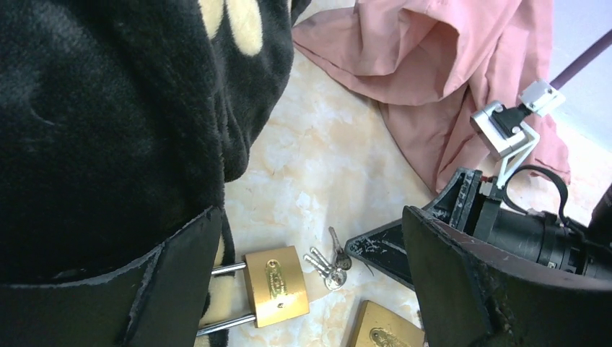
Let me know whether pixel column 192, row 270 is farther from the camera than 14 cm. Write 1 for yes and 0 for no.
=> 0
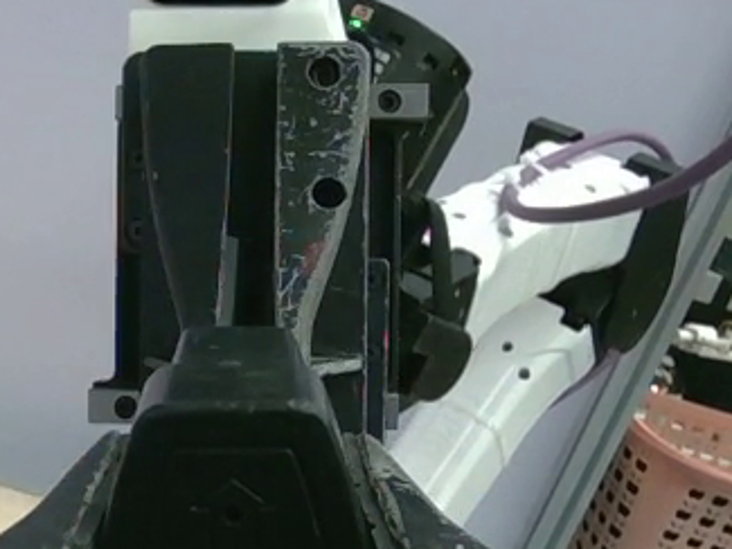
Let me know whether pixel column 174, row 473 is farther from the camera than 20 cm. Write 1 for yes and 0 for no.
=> 0
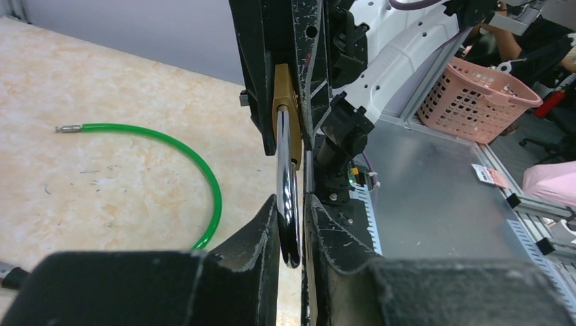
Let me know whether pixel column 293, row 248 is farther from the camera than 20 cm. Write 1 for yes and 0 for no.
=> 0
